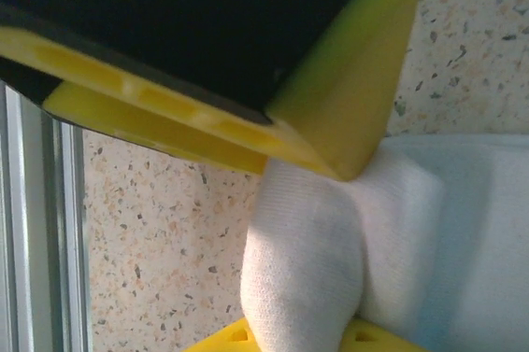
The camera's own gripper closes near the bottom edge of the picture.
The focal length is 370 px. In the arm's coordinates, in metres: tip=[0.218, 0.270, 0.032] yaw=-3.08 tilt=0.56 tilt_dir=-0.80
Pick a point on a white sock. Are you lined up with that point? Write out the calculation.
White sock: pixel (299, 284)
Spot straight below the gripper: (334, 311)
Offset right in the image ≈ 0.006 m (as if seen from straight overhead; perspective puts the point's pixel left of the landing spot)
Offset up in the image ≈ 0.020 m
Image right, in the arm's axes = (cos(yaw), sin(yaw)) = (cos(-3.08), sin(-3.08)) = (-0.998, -0.062)
Image up, in the arm's axes = (-sin(yaw), cos(yaw)) = (0.062, -0.998)
Move = offset right · image right + offset up · image up = 0.006 · (-0.998, -0.062) + 0.020 · (0.062, -0.998) = (-0.005, -0.020) m
Target = tip + move = (0.218, 0.270) + (-0.005, -0.020) = (0.213, 0.250) m
Distance to move = √((-0.005)² + (-0.020)²) = 0.021 m
Lined up (within 0.02 m)? 0.021 ≥ 0.02, so no
